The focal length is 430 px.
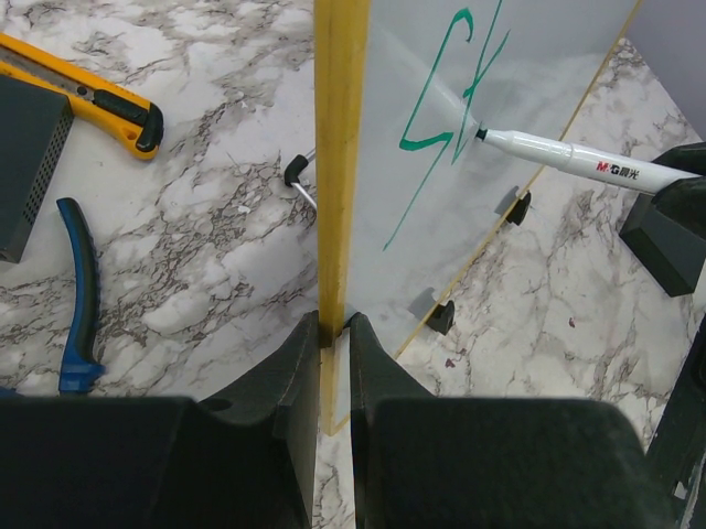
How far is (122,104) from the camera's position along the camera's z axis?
10.57 inches

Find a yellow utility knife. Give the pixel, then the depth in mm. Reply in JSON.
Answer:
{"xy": [89, 99], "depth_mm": 267}

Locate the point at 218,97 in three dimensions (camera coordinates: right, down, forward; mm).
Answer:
(-103, -129, 321)

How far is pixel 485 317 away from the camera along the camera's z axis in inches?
14.55

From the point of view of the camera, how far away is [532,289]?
0.402 metres

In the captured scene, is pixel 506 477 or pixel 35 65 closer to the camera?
pixel 506 477

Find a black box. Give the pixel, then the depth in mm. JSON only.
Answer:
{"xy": [28, 154], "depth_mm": 239}

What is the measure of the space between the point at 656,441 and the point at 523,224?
25.0 centimetres

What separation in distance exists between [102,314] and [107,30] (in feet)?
0.664

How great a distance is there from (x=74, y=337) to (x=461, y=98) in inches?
9.01

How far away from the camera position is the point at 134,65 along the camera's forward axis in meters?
0.300

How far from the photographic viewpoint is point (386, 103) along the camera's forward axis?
7.7 cm

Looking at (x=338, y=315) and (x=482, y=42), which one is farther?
(x=338, y=315)

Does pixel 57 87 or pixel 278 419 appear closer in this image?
pixel 278 419

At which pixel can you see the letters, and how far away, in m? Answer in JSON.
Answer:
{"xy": [467, 95], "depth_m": 0.110}

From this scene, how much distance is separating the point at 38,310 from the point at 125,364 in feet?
0.180

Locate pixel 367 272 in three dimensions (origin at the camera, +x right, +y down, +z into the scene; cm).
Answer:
(0.3, 0.1, 12.7)

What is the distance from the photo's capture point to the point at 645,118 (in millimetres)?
583

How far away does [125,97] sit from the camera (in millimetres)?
271

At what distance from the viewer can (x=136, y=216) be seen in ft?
0.895
